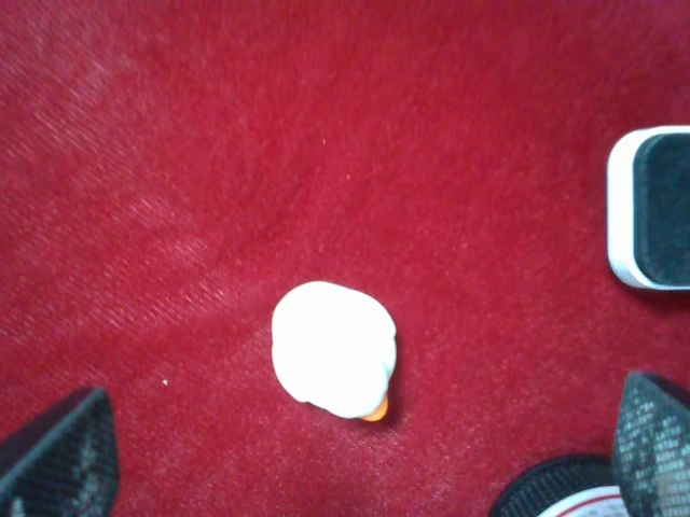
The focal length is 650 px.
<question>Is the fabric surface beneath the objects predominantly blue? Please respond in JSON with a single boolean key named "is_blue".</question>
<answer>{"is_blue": false}</answer>
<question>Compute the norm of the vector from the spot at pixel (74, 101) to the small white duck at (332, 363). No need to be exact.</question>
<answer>Somewhere around 14 cm.</answer>
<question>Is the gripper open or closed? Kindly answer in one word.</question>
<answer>Open</answer>
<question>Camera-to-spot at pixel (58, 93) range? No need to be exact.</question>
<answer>Close to 25 cm.</answer>
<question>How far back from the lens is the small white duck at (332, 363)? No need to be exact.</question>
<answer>Its depth is about 22 cm.</answer>
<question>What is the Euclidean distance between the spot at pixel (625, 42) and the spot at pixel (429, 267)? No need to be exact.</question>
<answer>Estimated: 12 cm.</answer>
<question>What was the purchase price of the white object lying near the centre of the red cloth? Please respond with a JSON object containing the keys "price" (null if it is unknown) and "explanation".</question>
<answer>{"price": null, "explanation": "The purchase price cannot be determined from the photo."}</answer>
